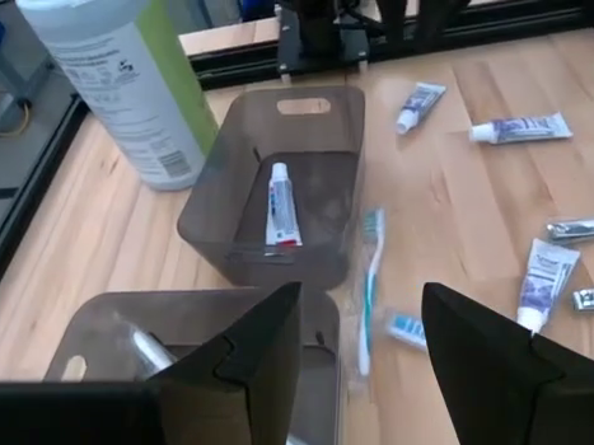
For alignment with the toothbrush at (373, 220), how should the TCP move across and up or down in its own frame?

right: 1.3 in; down: 2.7 in

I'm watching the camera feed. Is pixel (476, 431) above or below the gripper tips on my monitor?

below

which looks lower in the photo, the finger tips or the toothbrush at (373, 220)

the finger tips

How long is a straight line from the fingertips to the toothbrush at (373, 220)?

11.3 in

